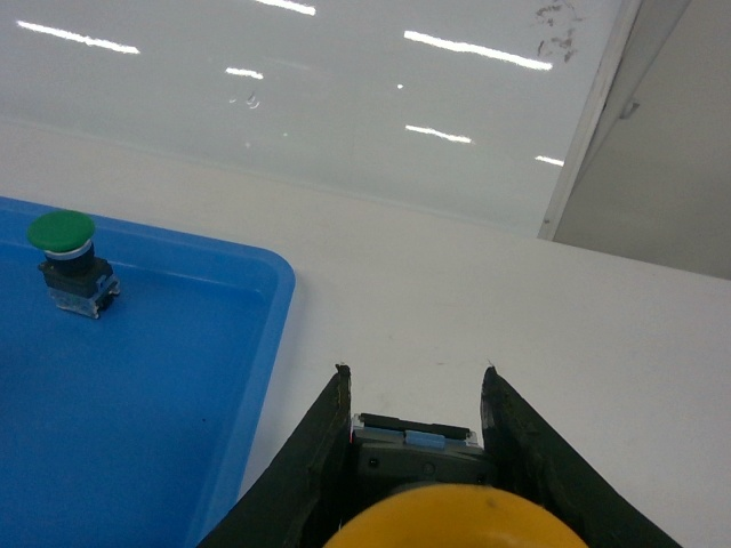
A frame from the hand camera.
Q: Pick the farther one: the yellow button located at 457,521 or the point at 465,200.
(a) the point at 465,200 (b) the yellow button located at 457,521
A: a
